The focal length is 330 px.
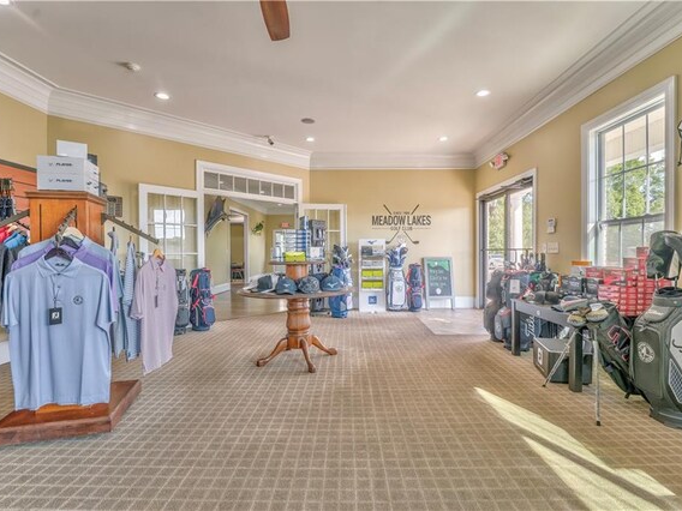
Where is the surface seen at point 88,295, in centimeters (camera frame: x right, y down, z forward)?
(-161, 26, 215)

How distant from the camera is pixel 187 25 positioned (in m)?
2.96

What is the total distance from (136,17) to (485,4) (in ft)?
9.57

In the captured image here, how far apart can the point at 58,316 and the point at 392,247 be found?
5.67 meters

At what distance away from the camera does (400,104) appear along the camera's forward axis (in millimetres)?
4587

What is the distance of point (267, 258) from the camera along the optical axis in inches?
528

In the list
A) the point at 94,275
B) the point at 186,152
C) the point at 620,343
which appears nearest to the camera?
the point at 94,275

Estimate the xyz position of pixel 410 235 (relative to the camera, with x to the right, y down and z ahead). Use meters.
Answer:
(1.49, -0.42, 7.11)

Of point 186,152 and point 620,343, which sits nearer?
point 620,343

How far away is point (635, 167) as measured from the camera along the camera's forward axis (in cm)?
319

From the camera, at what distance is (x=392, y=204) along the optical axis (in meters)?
7.12

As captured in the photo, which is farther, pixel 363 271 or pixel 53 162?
pixel 363 271

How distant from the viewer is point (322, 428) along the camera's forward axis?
7.44 ft

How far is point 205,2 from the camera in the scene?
2.68m

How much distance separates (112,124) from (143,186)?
933mm

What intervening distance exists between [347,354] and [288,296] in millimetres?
1215

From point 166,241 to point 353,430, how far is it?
433 centimetres

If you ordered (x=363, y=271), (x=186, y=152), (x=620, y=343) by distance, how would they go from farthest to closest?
(x=363, y=271) > (x=186, y=152) > (x=620, y=343)

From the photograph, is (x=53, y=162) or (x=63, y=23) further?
(x=63, y=23)

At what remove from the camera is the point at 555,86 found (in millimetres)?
3995

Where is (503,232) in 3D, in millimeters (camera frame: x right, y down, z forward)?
(3075, -441, 6221)

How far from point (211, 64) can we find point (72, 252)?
253 cm

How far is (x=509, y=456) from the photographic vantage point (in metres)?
1.93
